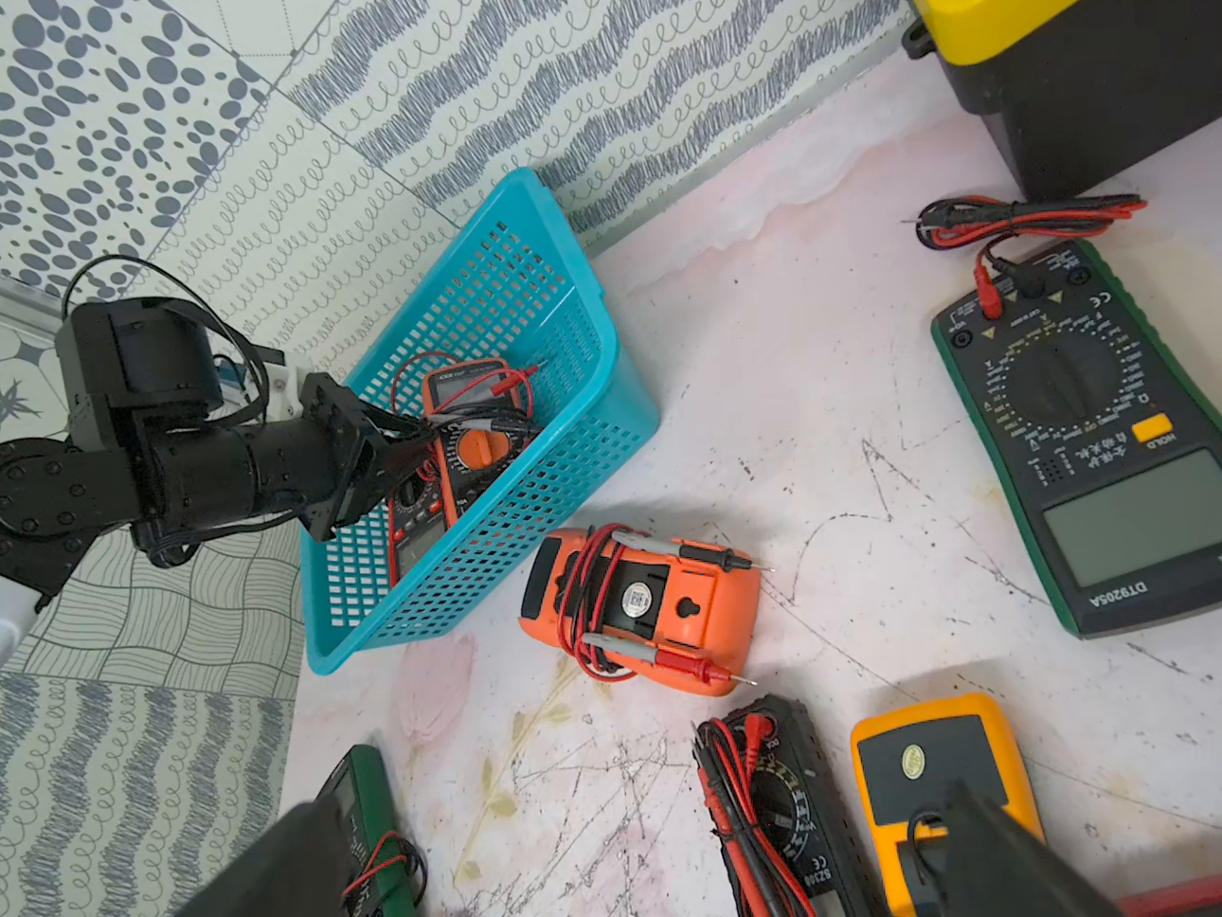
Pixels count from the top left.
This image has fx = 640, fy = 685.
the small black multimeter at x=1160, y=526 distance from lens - 259 mm
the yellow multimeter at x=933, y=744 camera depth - 280 mm
